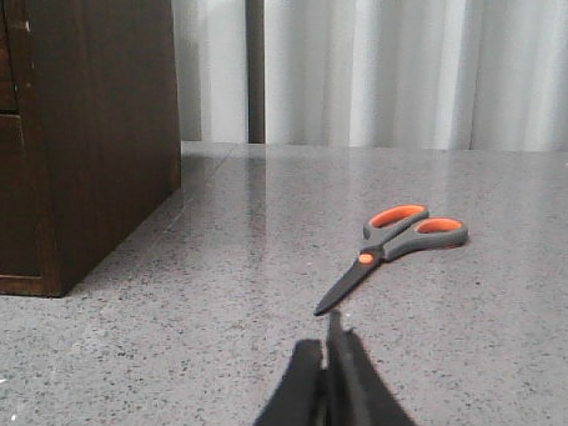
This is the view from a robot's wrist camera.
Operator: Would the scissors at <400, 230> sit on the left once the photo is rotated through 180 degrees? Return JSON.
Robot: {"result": "yes"}
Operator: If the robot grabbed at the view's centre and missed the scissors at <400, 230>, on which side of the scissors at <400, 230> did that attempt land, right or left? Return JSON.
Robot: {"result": "left"}
